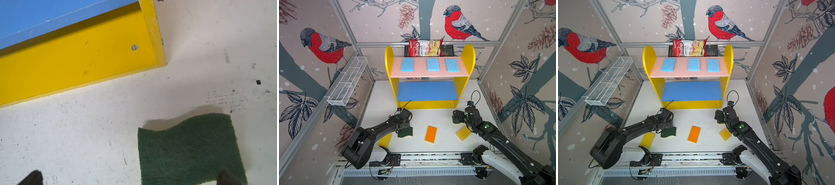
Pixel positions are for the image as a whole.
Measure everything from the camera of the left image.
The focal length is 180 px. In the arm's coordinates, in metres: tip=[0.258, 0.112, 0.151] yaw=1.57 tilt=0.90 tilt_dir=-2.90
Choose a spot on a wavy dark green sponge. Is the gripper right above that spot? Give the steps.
Wavy dark green sponge: pixel (189, 154)
Spot straight below the gripper: (159, 166)
Gap right in the image ~ 0.034 m
Gap up in the image ~ 0.011 m
Image right, in the arm's axes = (cos(yaw), sin(yaw)) = (cos(1.57), sin(1.57)) = (0.001, 1.000)
Image up, in the arm's axes = (-sin(yaw), cos(yaw)) = (-1.000, 0.001)
Move = gap right * image right + gap up * image up = 0.034 * (0.001, 1.000) + 0.011 * (-1.000, 0.001) = (-0.011, 0.034) m
Target = tip + move = (0.258, 0.112) + (-0.011, 0.034) = (0.247, 0.146) m
Length of the move = sqrt((-0.011)**2 + 0.034**2) = 0.036 m
Lined up (within 0.02 m)? 0.036 >= 0.02, so no
